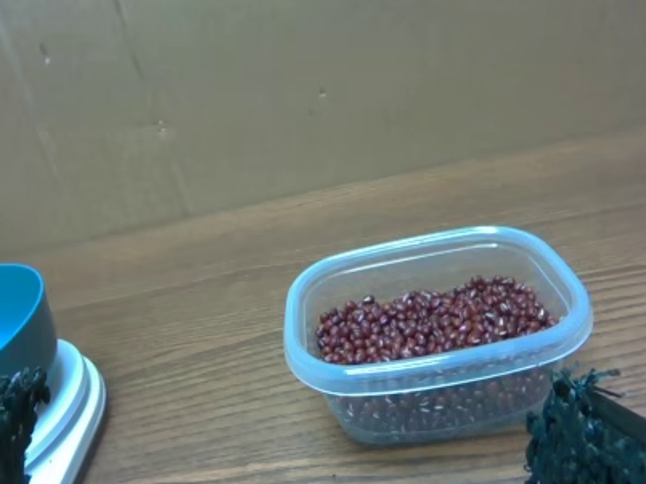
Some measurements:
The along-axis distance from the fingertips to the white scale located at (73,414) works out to 7.0 in.
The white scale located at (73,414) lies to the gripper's left.
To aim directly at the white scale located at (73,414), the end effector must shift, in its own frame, down.
